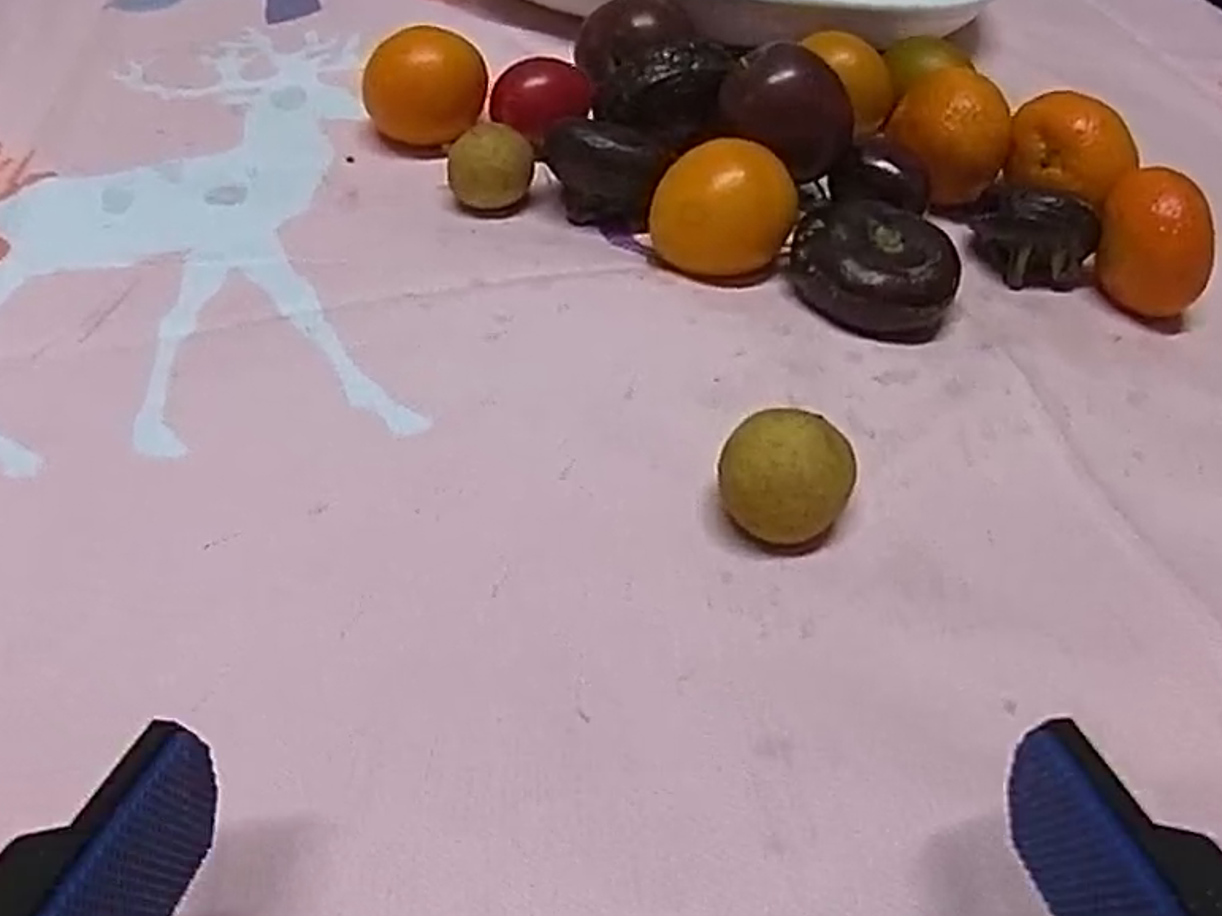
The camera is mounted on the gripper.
Checking the smooth orange fruit @ column 723, row 208 against the orange tomato @ column 425, row 87, the one with less depth is the smooth orange fruit.
The breadth of the smooth orange fruit @ column 723, row 208 is about 0.034 meters.
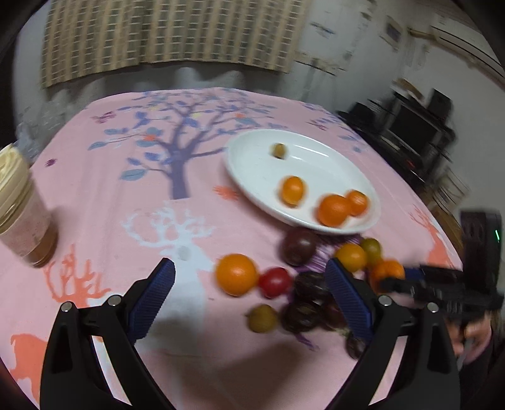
Checking the dark cherry @ column 299, row 245 against the white plate, the one with less depth is the dark cherry.
The breadth of the dark cherry @ column 299, row 245 is about 0.035 meters.
